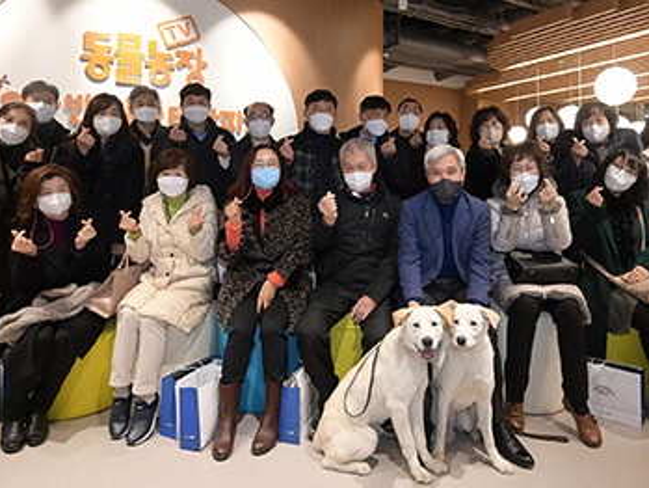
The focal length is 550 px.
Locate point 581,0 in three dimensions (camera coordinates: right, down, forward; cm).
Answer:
(293, -276, 611)

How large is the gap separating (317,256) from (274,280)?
1.11ft

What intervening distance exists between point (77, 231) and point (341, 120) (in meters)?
3.04

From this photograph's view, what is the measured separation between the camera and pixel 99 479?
96.7 inches

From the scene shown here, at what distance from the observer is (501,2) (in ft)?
22.7

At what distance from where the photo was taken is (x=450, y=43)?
26.1ft

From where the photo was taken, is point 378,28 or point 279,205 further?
point 378,28

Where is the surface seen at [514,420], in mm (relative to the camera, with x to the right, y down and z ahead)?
(986, 911, 2803)

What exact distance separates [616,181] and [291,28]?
330 centimetres

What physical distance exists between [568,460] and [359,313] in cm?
119

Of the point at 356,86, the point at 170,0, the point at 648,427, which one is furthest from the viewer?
the point at 356,86

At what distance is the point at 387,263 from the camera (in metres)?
2.95

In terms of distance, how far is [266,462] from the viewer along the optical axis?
2.56 m

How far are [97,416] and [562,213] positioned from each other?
281 centimetres

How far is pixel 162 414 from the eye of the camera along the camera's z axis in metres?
2.88

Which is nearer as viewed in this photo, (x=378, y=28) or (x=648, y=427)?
(x=648, y=427)

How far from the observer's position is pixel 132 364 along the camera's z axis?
294 centimetres

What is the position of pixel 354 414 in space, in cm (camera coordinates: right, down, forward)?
(13, 74, 241)

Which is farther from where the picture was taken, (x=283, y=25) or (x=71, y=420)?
(x=283, y=25)

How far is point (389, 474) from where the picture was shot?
2416mm

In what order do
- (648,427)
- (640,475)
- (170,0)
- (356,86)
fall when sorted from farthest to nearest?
(356,86)
(170,0)
(648,427)
(640,475)

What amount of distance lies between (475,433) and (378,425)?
551 mm

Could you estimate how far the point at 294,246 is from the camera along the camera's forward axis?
3017 mm
